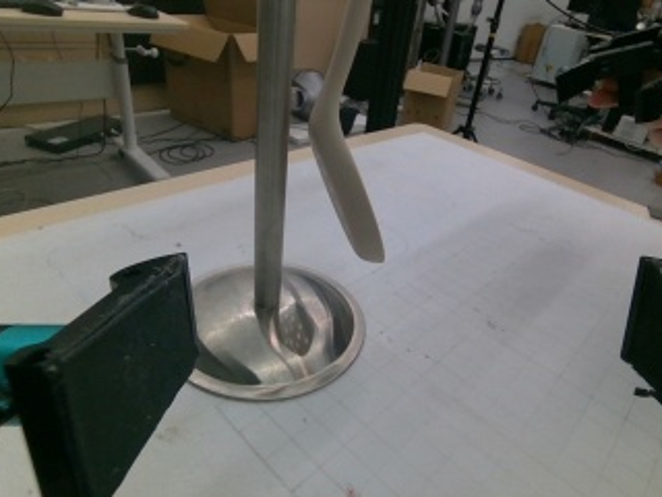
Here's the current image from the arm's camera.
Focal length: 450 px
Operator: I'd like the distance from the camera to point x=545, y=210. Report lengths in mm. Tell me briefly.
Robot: In this image, the depth of point x=545, y=210 is roughly 576 millimetres.
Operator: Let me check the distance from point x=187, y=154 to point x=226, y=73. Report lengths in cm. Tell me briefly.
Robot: The distance from point x=187, y=154 to point x=226, y=73 is 42.6 centimetres.
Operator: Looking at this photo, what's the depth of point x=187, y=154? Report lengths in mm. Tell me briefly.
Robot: Point x=187, y=154 has a depth from the camera of 2168 millimetres.
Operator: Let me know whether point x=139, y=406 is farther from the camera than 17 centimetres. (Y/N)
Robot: N
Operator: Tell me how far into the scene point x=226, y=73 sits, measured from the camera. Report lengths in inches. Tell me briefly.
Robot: From where the picture was taken, point x=226, y=73 is about 85.2 inches away.
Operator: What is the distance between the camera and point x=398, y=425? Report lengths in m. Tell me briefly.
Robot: Point x=398, y=425 is at a depth of 0.277 metres.
